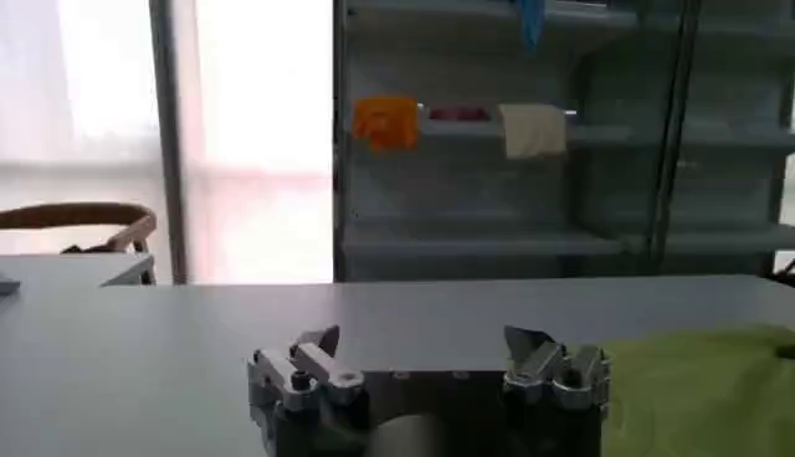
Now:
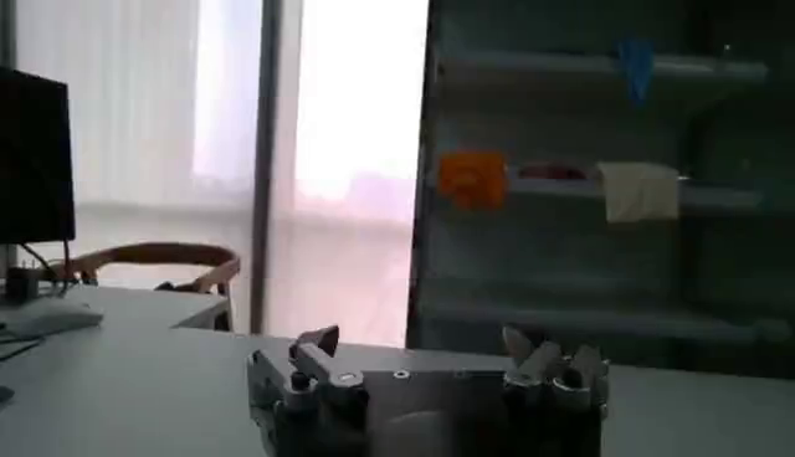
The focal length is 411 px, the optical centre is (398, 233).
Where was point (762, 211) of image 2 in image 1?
[629, 144]
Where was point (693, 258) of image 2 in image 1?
[580, 187]
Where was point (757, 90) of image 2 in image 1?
[628, 36]
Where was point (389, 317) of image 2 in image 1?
[316, 260]
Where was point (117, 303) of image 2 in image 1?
[32, 271]
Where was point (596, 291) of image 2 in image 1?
[502, 221]
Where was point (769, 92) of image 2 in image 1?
[636, 39]
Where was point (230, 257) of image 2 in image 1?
[143, 214]
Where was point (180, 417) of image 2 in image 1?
[134, 360]
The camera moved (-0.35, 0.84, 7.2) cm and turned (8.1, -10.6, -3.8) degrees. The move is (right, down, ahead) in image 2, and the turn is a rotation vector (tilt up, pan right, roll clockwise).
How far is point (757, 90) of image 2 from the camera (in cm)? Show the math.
Same point in image 1: (628, 36)
Lens distortion: small
With the camera's turn undone = (628, 36) rotated by (-8.1, 10.6, 3.8) degrees = (735, 102)
Disparity in x = 735 − 757 = -22 px
Pixels from centre = 735 − 398 = 337 px
Depth = (focal length × move right − pixels from centre × move ahead) / disparity = (411 × (-0.35) − 337 × 7.2) / (-22) = (-143.85 − 2426.4) / (-22) = -2570.25 / (-22) = 116.8 cm
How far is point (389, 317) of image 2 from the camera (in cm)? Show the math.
Same point in image 1: (316, 260)
Lens distortion: small
With the camera's turn undone = (316, 260) rotated by (-8.1, 10.6, 3.8) degrees = (389, 315)
Disparity in y = 315 − 317 = -2 px, too small to triangulate
Estimated depth ≈ 175.9 cm
